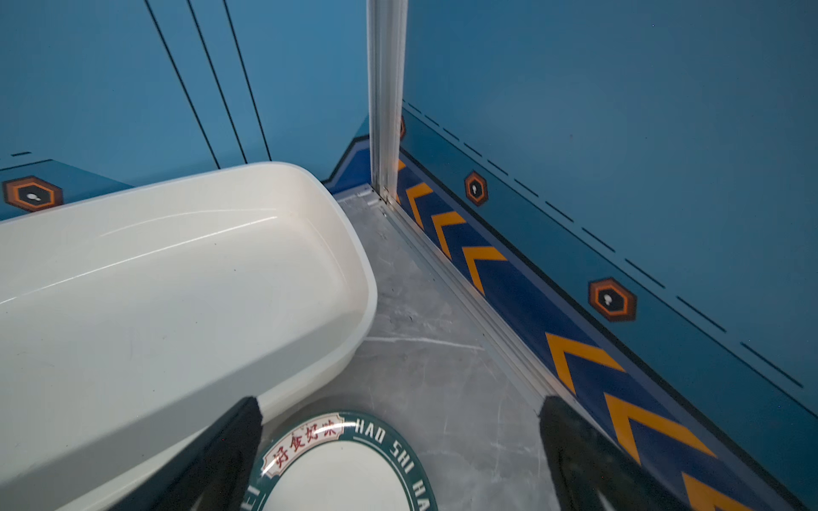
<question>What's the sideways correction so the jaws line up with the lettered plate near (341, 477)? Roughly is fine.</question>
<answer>left by 2 in</answer>
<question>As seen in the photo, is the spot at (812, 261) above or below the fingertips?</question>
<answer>above</answer>
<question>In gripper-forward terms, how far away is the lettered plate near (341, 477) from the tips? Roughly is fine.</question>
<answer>3 in</answer>
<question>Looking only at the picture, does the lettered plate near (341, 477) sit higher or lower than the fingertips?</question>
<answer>lower</answer>
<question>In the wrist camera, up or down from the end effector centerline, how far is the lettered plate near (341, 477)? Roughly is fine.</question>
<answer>down by 8 in</answer>
